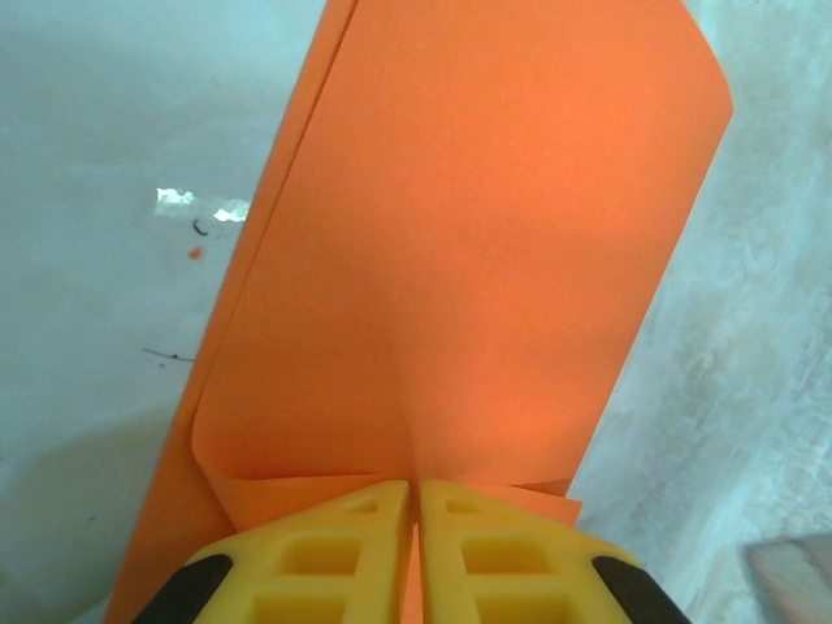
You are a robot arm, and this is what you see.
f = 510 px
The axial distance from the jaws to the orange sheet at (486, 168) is 0.6 in.
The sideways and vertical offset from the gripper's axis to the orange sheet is 0.5 in right and 2.2 in up.
